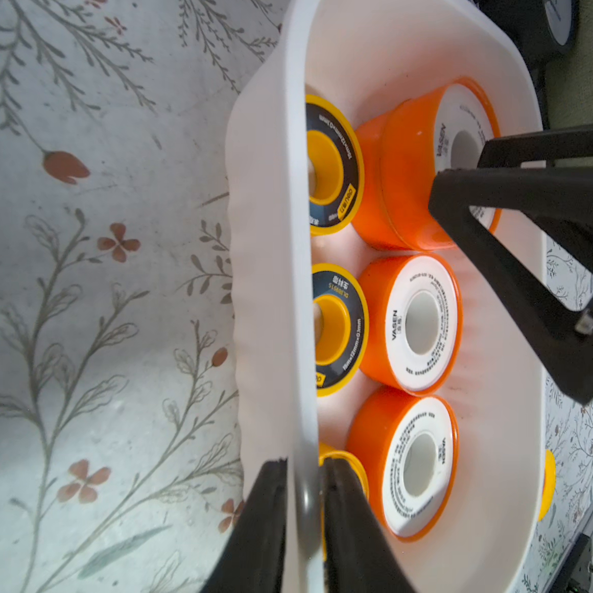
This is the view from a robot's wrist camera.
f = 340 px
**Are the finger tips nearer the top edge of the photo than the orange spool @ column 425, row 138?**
no

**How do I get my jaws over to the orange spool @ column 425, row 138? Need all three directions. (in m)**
0.045 m right, 0.074 m up and 0.087 m forward

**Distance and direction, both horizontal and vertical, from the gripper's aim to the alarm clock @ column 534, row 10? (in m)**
0.148 m right and 0.137 m up

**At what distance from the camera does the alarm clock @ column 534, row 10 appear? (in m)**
0.230 m

